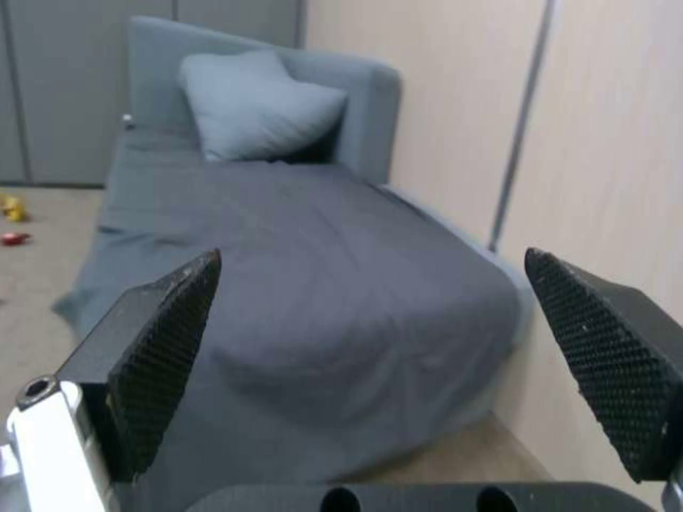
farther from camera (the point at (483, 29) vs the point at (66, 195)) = the point at (66, 195)
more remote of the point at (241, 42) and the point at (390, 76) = the point at (241, 42)
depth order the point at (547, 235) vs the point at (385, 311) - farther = the point at (547, 235)
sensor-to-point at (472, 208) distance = 91.3 centimeters
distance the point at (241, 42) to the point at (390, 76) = 78.3 centimeters
